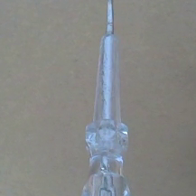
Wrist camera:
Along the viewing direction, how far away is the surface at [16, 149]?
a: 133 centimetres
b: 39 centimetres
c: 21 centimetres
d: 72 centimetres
c
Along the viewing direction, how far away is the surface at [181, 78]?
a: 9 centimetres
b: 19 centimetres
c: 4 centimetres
b
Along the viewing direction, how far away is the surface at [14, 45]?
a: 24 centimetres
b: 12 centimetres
a
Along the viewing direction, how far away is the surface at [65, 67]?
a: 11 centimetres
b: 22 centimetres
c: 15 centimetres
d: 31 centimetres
b
